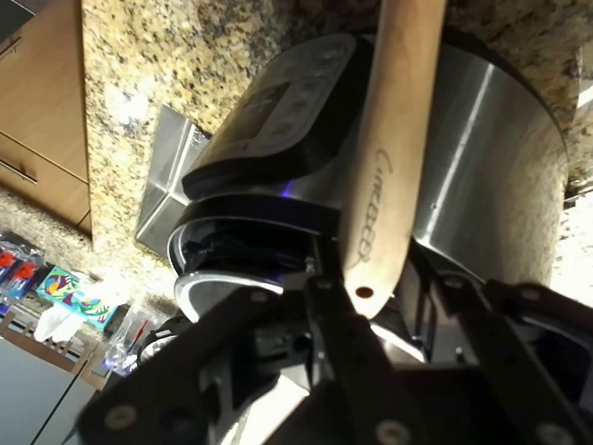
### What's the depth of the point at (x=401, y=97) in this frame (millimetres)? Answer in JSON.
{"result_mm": 146}

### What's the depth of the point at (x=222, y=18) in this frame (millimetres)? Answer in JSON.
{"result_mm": 372}

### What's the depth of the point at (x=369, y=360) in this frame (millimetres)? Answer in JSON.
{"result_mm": 90}

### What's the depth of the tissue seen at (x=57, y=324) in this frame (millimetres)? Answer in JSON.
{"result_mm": 1335}

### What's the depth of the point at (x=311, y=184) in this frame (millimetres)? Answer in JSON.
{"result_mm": 216}

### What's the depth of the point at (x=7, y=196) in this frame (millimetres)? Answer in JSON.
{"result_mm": 1087}

